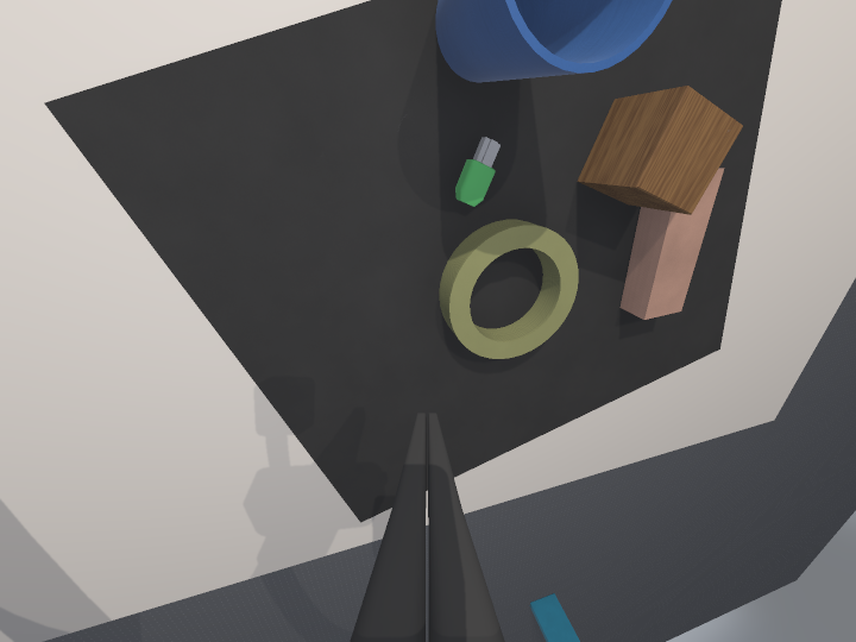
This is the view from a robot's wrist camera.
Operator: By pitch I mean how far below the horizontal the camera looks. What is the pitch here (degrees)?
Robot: 59°
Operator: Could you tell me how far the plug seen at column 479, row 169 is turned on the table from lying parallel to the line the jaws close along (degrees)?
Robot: 67°
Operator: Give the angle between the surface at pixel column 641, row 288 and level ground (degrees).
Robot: 90°
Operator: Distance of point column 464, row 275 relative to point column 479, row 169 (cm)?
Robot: 6.8 centimeters
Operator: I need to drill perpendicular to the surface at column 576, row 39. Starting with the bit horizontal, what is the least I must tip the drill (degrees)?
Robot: 7°
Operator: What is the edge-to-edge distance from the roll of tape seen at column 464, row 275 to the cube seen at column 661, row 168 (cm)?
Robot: 4.2 centimeters
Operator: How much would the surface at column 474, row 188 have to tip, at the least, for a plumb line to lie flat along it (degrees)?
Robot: 89°
